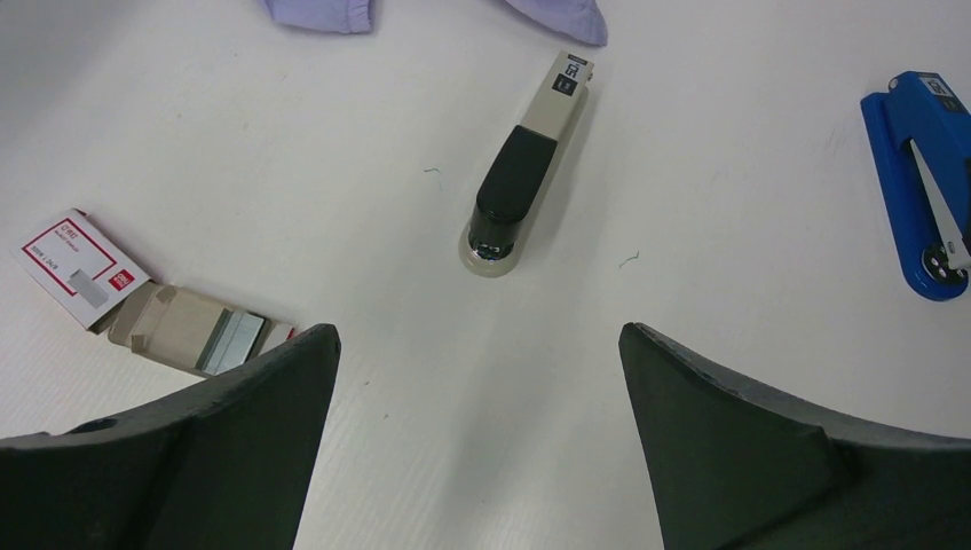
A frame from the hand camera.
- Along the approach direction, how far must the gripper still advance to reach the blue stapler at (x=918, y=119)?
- ~19.9 cm.
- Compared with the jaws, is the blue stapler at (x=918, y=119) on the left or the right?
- Right.
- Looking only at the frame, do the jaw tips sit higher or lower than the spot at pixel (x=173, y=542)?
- Higher.
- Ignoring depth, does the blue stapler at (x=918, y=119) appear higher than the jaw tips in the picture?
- Yes.
